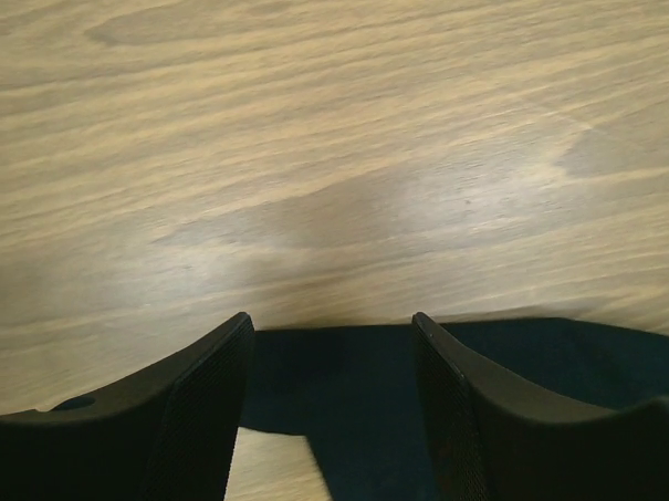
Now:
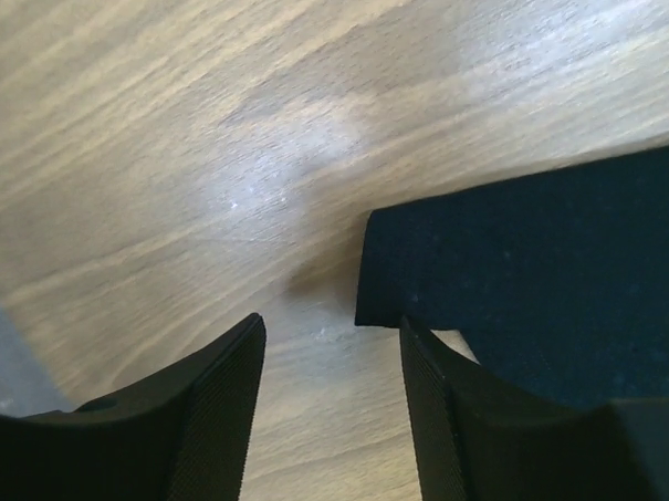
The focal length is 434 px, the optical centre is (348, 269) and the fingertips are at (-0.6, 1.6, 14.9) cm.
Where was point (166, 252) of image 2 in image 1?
[74, 332]
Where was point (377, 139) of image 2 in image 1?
[273, 278]
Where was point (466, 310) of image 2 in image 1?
[309, 419]
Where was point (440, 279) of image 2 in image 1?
[294, 392]
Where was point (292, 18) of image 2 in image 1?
[223, 186]
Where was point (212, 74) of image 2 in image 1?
[155, 208]
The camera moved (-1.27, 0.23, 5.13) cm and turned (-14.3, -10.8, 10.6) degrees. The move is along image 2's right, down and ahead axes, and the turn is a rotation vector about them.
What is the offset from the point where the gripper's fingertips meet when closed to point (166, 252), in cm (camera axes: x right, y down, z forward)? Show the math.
Same point in image 1: (74, 332)
Lens distortion: small, but the parallax is too slight for a reliable depth
Estimated depth: about 16.7 cm
Right of the camera = (x - centre x) * depth / focal length = (166 - 348) * 16.7 / 434 = -7.0 cm
Down from the camera = (y - centre y) * depth / focal length = (252 - 269) * 16.7 / 434 = -0.7 cm
From the fingertips = (right, down, depth) - fingertips = (-7.0, -0.7, 16.7) - (-0.6, 1.6, 14.9) = (-6.4, -2.3, 1.8) cm
Between the fingers? no
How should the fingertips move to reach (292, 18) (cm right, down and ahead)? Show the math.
Same point in image 1: (223, 186)
Lens distortion: small
Without the rotation = (223, 186) rotated by (14.3, 10.8, -10.6) degrees = (278, 91)
Shift in y = 91 - 18 = 73 px
Pixels from centre = 91 - 269 = -178 px
Depth = (focal length * move down - pixels from centre * move ahead) / shift = (434 * 0.23 - (-178) * 5.13) / 73 = (99.82 - (-913.14)) / 73 = 1012.96 / 73 = 13.9 cm
Right of the camera = (x - centre x) * depth / focal length = (292 - 348) * 13.9 / 434 = -1.8 cm
Down from the camera = (y - centre y) * depth / focal length = (18 - 269) * 13.9 / 434 = -8.0 cm
From the fingertips = (right, down, depth) - fingertips = (-1.8, -8.0, 13.9) - (-0.6, 1.6, 14.9) = (-1.2, -9.6, -1.0) cm
Between the fingers? no
